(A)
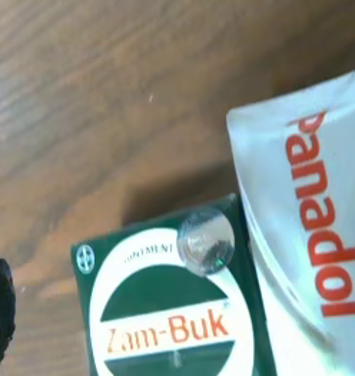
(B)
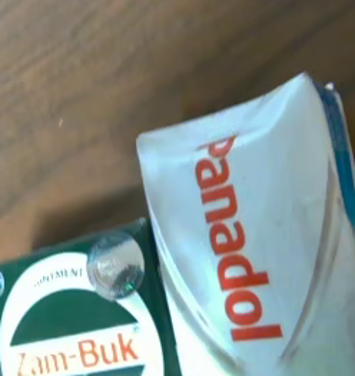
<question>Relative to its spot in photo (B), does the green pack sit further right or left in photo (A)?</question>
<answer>Right.</answer>
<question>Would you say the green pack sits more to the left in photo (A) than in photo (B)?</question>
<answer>No.</answer>
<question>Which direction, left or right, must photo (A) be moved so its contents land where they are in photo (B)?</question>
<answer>Left.</answer>
